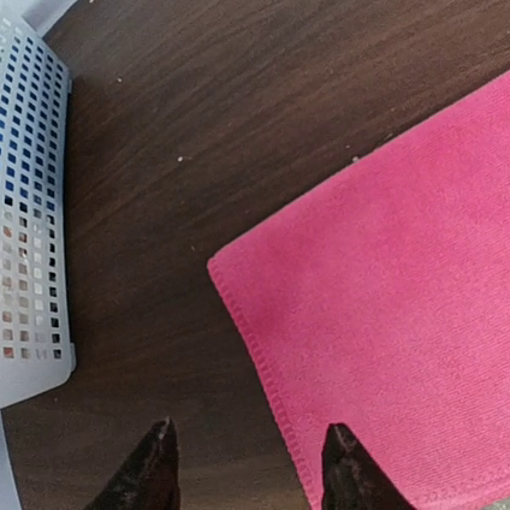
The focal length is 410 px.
whats the distance to the basket near (x=6, y=347) from the gripper fingers

171 millimeters.

The pink towel near (x=425, y=304) sits on which side of the fingers, left or right?

Right.

What is the forward (approach-axis) distance from the jaw tips to the pink towel near (x=425, y=304)?

58 millimeters.

